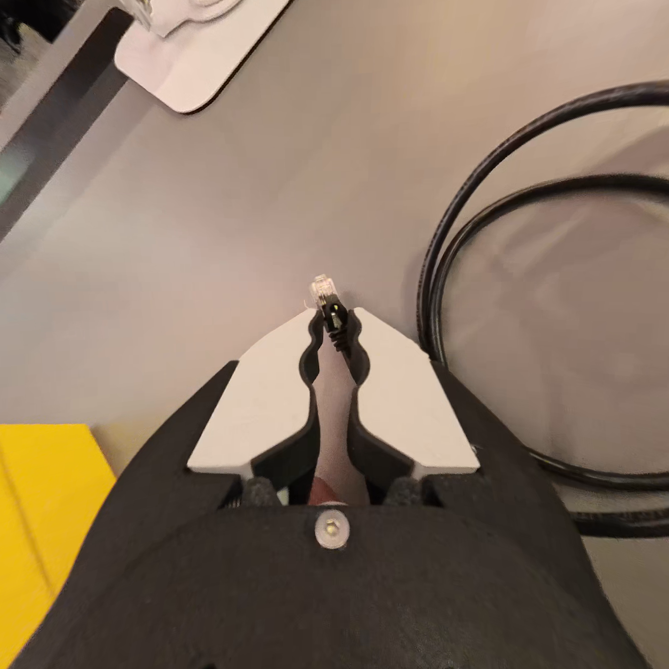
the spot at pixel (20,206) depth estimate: 11.4 in.
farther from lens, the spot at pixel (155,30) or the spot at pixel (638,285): The spot at pixel (155,30).
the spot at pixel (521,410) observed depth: 5.0 in.
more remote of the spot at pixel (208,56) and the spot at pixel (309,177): The spot at pixel (208,56).
